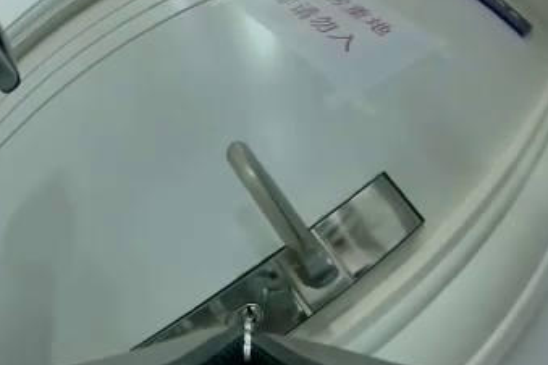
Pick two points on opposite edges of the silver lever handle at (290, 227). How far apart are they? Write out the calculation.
Physical size ≈ 12.9 cm
Endpoints: (237, 142), (326, 284)
Size in pixels = √((326 - 237)² + (284 - 142)²) = 168 px
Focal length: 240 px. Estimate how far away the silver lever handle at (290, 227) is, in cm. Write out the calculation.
Distance = focal length · physical size / size in pixels = 240 · 12.9 / 168 = 18.4 cm
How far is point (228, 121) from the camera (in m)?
0.28
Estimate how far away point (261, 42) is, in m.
0.32
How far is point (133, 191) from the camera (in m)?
0.27
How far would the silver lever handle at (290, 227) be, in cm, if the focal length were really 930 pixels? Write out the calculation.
Distance = focal length · physical size / size in pixels = 930 · 12.9 / 168 = 71.4 cm
